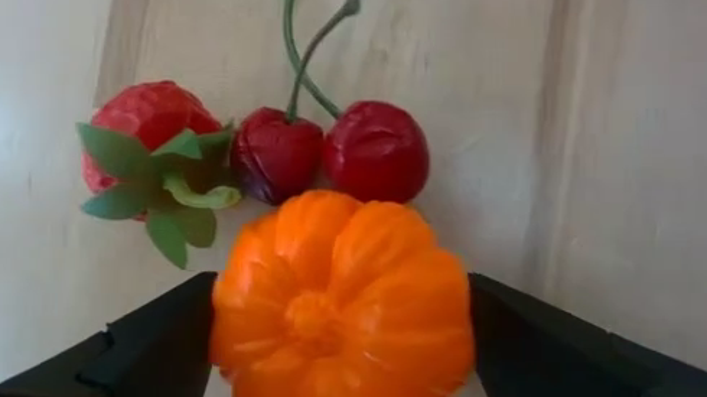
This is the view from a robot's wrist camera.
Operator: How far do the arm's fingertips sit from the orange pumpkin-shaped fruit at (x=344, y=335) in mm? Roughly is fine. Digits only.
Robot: 24
